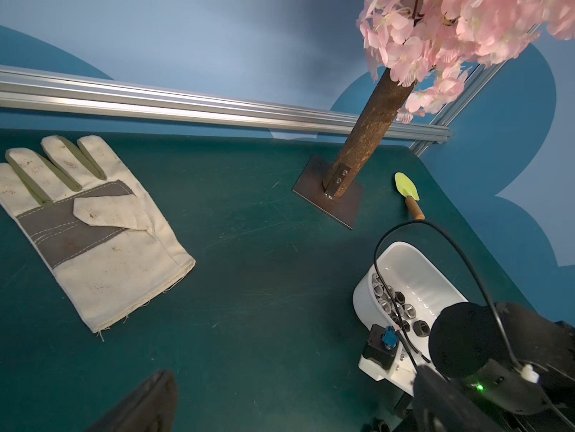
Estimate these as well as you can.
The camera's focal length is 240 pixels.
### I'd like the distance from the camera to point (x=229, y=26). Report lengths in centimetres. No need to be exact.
36

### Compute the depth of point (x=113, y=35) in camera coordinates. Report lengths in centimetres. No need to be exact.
32

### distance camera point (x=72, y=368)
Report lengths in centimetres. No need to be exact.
23

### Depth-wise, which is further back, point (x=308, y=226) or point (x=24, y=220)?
point (x=308, y=226)

